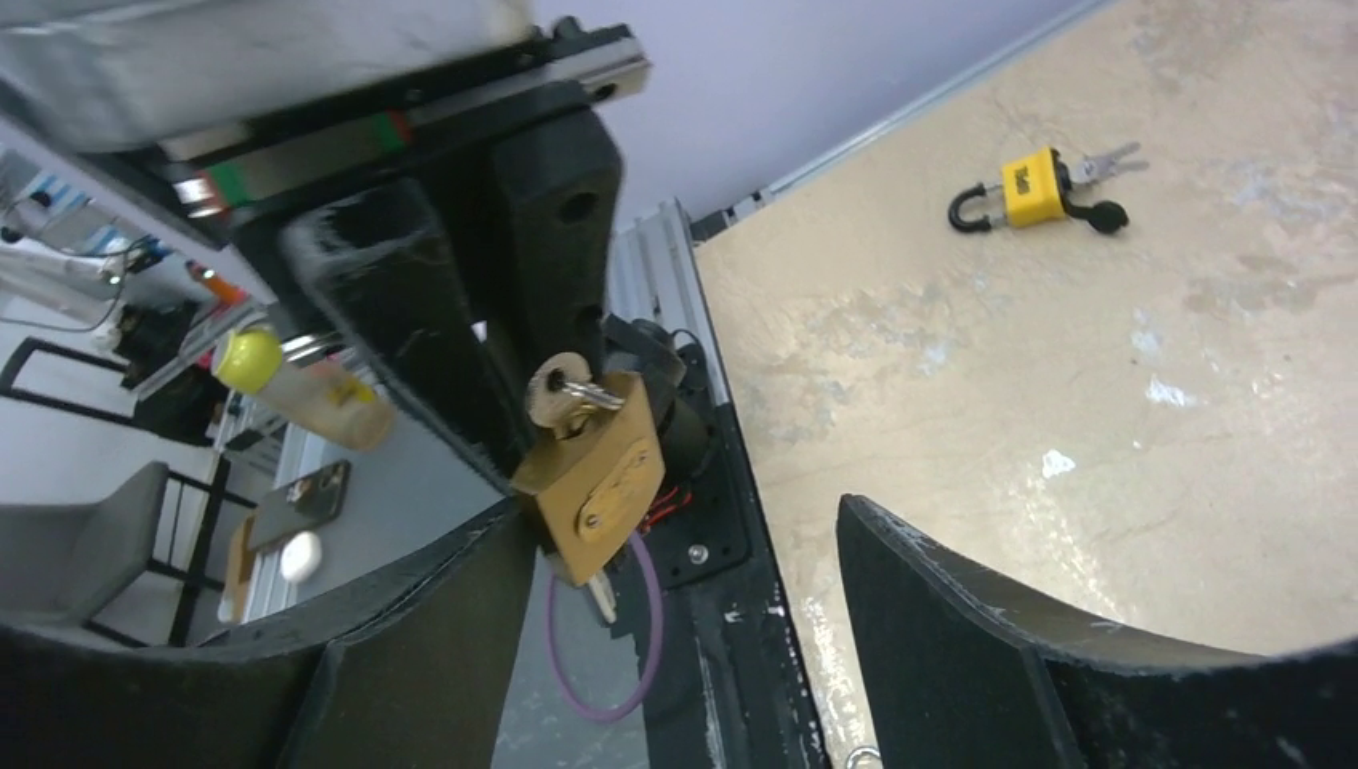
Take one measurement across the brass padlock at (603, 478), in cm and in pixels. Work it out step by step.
Physical span ≈ 3.0 cm
Edges: (540, 438), (648, 507)
Span in pixels = √((648 - 540)² + (507 - 438)²) = 128 px
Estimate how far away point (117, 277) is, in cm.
123.4
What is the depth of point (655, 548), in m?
0.503
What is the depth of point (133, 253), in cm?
120.4
